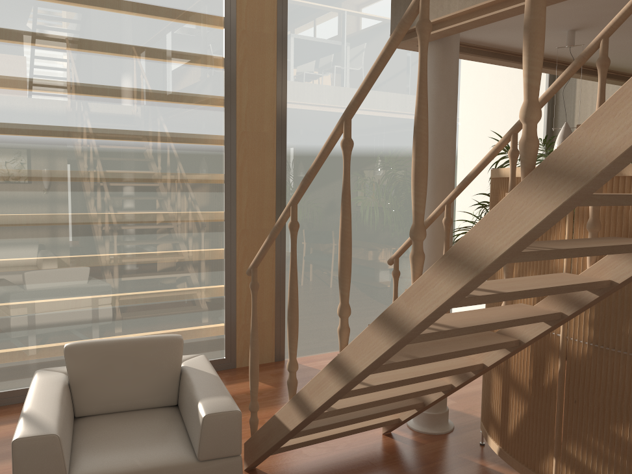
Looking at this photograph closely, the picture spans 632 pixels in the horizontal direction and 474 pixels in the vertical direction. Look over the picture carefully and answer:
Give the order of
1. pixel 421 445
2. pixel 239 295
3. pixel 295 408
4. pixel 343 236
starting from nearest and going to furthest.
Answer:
pixel 343 236
pixel 295 408
pixel 421 445
pixel 239 295

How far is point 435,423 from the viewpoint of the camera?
3613mm

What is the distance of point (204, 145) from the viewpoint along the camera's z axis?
178 inches

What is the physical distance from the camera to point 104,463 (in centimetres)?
236

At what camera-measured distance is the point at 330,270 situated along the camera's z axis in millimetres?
5247

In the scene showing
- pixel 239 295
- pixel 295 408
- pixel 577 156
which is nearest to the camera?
pixel 577 156

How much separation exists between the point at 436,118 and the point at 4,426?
3.30 meters

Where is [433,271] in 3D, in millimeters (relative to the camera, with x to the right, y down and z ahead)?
(359, 104, 1761)

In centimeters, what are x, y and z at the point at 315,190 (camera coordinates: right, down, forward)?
(-1, -41, 509)

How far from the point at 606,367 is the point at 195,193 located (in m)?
3.14

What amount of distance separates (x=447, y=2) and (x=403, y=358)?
6.55ft

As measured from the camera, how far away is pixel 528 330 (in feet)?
8.52

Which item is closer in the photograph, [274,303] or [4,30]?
[4,30]

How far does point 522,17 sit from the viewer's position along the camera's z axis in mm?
3188

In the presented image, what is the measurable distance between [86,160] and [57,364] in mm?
1469

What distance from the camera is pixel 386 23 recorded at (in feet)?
17.5

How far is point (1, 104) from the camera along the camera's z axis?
150 inches

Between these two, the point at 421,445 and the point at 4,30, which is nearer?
the point at 421,445

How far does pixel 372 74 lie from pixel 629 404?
5.65 feet

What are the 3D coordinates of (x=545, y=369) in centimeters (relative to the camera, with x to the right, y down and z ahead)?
(109, 63, 274)

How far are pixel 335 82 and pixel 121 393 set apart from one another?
10.8ft

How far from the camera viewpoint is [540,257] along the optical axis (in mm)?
1703
